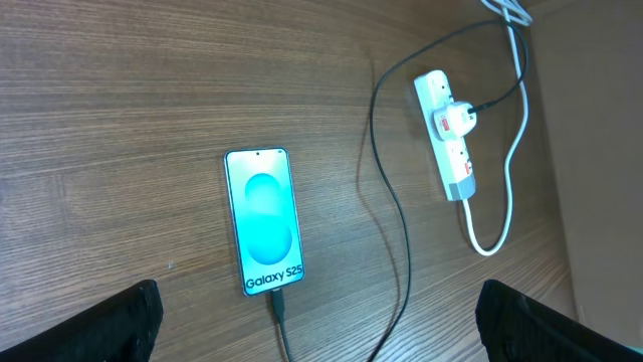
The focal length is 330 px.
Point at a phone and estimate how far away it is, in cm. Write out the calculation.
Location: (257, 167)
Edges: (255, 150), (274, 288)
Span in the image = sqrt((274 - 255)**2 + (288 - 150)**2) = 139 px
Real span ~ 14.2 cm
Depth = focal length * real span / span in the image = 330 * 14.2 / 139 = 33.7 cm
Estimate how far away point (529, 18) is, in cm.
72.9
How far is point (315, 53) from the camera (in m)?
0.403
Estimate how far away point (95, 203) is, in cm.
26.3
